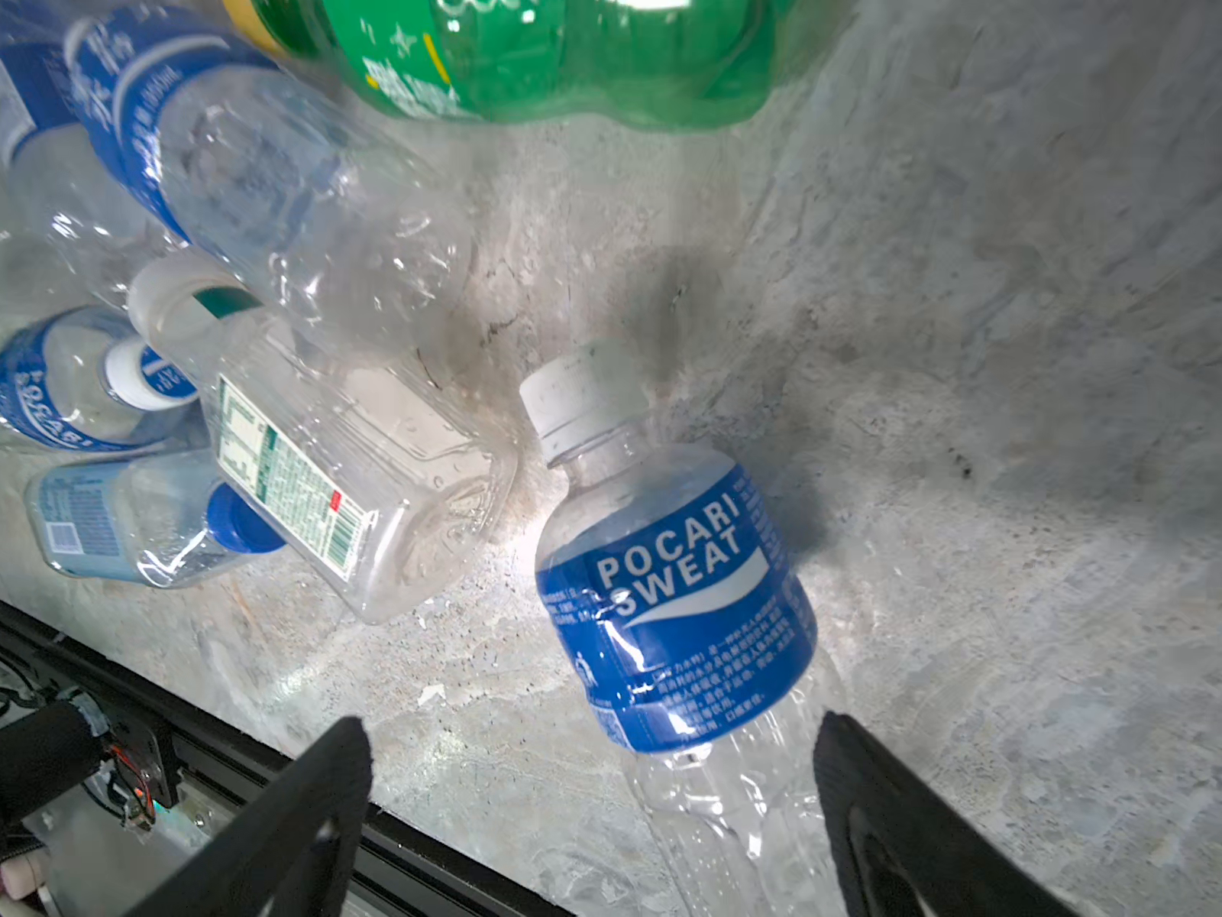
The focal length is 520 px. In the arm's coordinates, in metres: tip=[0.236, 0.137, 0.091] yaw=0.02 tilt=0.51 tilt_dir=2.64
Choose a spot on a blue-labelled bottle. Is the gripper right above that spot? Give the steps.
Blue-labelled bottle: at (674, 597)
Going straight down, the gripper lands at: (629, 672)
Error right in the image ≈ 0.008 m
Error up in the image ≈ 0.017 m
Image right, in the arm's axes = (cos(yaw), sin(yaw)) = (cos(0.02), sin(0.02)) = (1.000, 0.020)
Image up, in the arm's axes = (-sin(yaw), cos(yaw)) = (-0.020, 1.000)
Move = error right · image right + error up · image up = 0.008 · (1.000, 0.020) + 0.017 · (-0.020, 1.000) = (0.008, 0.017) m
New position = tip + move = (0.236, 0.137) + (0.008, 0.017) = (0.244, 0.154) m
Length of the move = √(0.008² + 0.017²) = 0.019 m
Lined up (within 0.02 m)? 0.019 < 0.02, so yes
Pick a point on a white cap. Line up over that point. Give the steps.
White cap: at (582, 396)
Going straight down, the gripper lands at: (629, 672)
Error right in the image ≈ -0.020 m
Error up in the image ≈ 0.054 m
Image right, in the arm's axes = (cos(yaw), sin(yaw)) = (cos(0.02), sin(0.02)) = (1.000, 0.020)
Image up, in the arm's axes = (-sin(yaw), cos(yaw)) = (-0.020, 1.000)
Move = error right · image right + error up · image up = -0.020 · (1.000, 0.020) + 0.054 · (-0.020, 1.000) = (-0.021, 0.054) m
New position = tip + move = (0.236, 0.137) + (-0.021, 0.054) = (0.215, 0.191) m
Length of the move = √((-0.021)² + 0.054²) = 0.058 m
Already lined up (within 0.02 m)? 0.058 ≥ 0.02, so no
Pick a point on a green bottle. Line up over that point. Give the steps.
Green bottle: at (648, 62)
Going straight down, the gripper lands at: (629, 672)
Error right in the image ≈ -0.005 m (as if seen from straight overhead; perspective puts the point's pixel right of the landing spot)
Error up in the image ≈ 0.120 m
Image right, in the arm's axes = (cos(yaw), sin(yaw)) = (cos(0.02), sin(0.02)) = (1.000, 0.020)
Image up, in the arm's axes = (-sin(yaw), cos(yaw)) = (-0.020, 1.000)
Move = error right · image right + error up · image up = -0.005 · (1.000, 0.020) + 0.120 · (-0.020, 1.000) = (-0.007, 0.120) m
New position = tip + move = (0.236, 0.137) + (-0.007, 0.120) = (0.229, 0.257) m
Length of the move = √((-0.007)² + 0.120²) = 0.120 m
Already lined up (within 0.02 m)? 0.120 ≥ 0.02, so no
